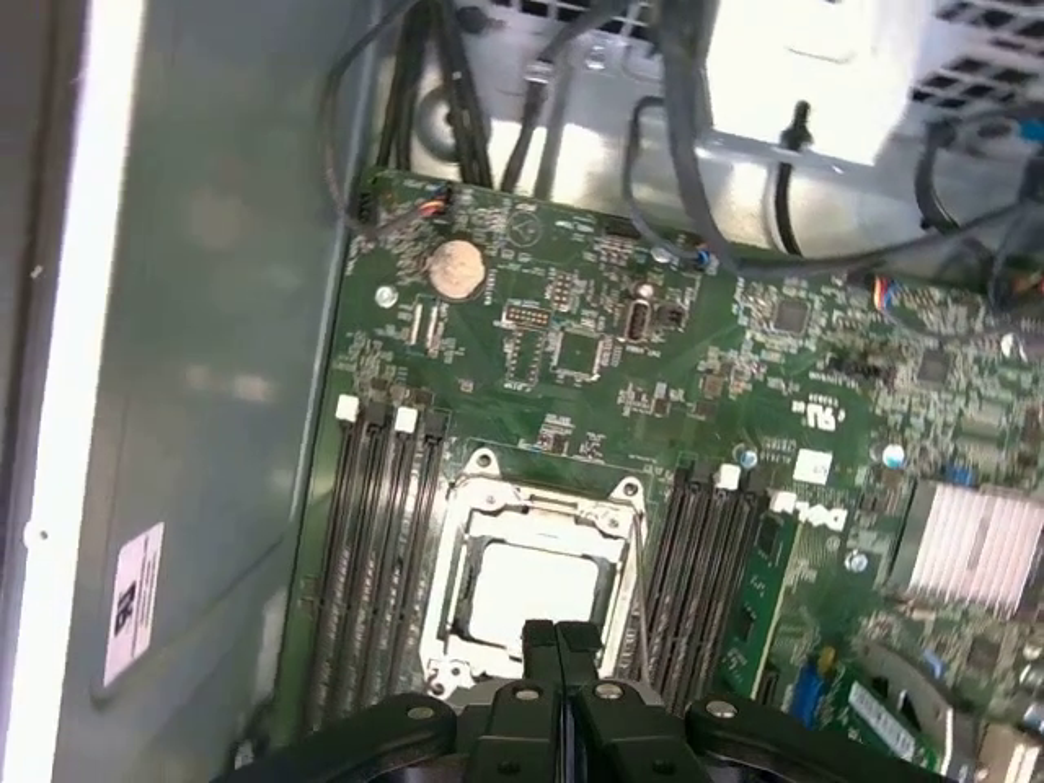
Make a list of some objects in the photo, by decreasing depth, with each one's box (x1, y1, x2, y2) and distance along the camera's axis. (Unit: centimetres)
- green motherboard: [272, 184, 1044, 744]; 24.4 cm
- black cable: [501, 0, 633, 192]; 24.1 cm
- black cable: [375, 8, 416, 168]; 24.1 cm
- black cable: [395, 3, 431, 171]; 23.9 cm
- silver heat sink: [889, 483, 1044, 618]; 23.8 cm
- black cable: [434, 0, 493, 188]; 23.7 cm
- black cable: [915, 122, 959, 233]; 22.2 cm
- black cable: [318, 0, 419, 240]; 18.5 cm
- black cable: [773, 101, 812, 256]; 15.1 cm

